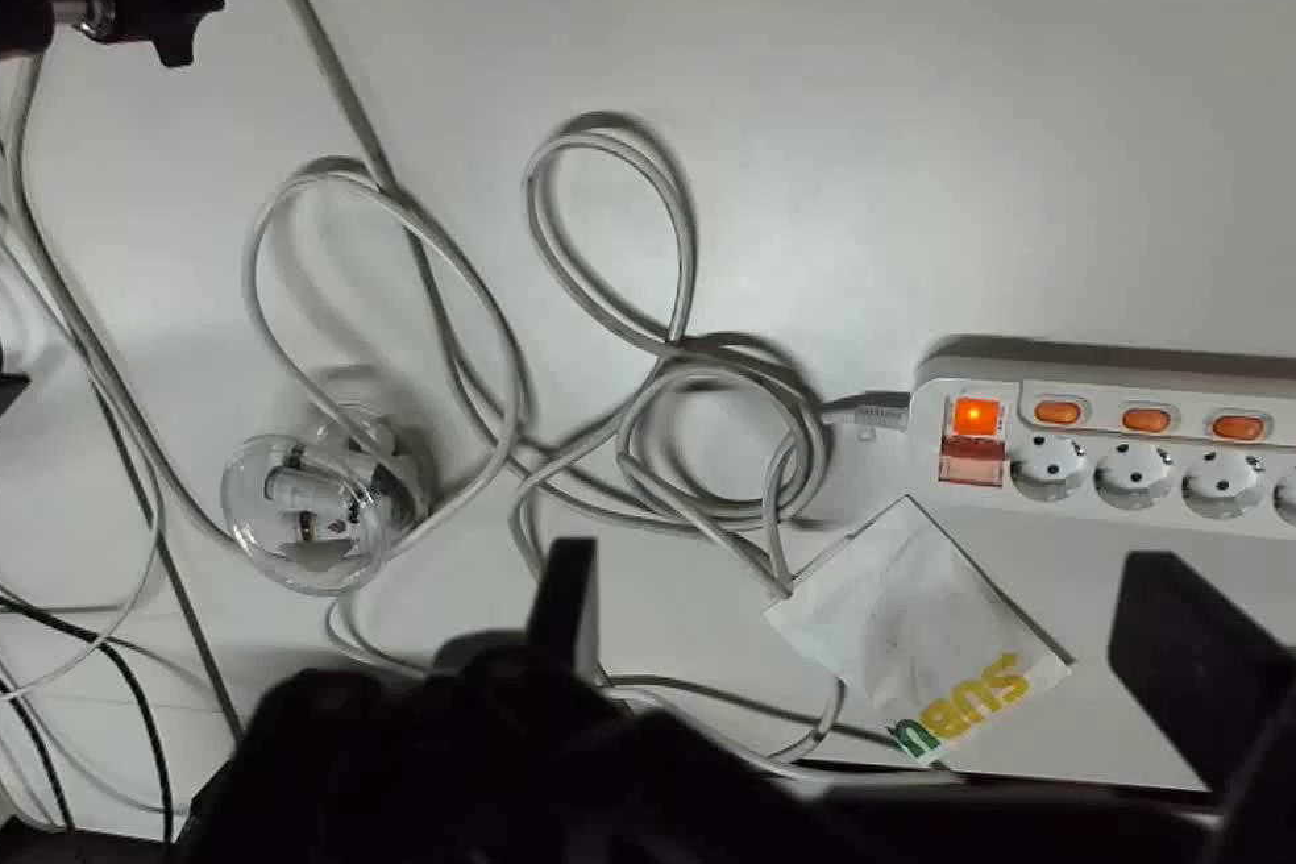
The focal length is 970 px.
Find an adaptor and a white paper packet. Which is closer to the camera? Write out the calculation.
Adaptor: pixel (1201, 520), depth ≈ 50.5 cm
White paper packet: pixel (913, 623), depth ≈ 61.2 cm
Compare the depths: 50.5 < 61.2
Answer: adaptor
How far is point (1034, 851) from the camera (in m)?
0.09
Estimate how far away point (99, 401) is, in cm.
72.1
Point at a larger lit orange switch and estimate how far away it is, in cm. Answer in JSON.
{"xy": [975, 414], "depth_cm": 51.4}
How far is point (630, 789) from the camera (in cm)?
8.7
